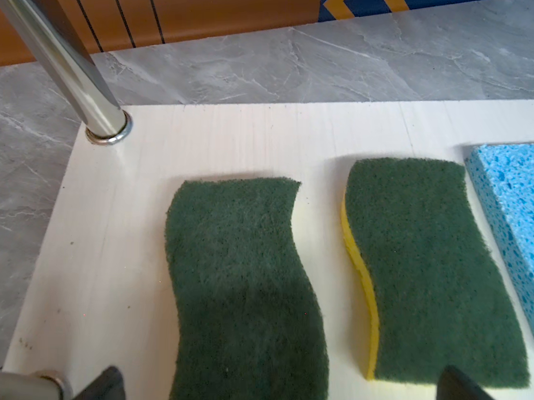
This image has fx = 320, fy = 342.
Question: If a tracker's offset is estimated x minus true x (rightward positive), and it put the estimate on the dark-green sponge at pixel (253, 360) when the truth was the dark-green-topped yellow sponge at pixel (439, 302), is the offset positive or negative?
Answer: Negative.

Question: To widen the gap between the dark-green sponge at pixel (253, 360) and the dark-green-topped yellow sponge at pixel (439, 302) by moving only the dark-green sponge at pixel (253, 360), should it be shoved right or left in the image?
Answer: Left.

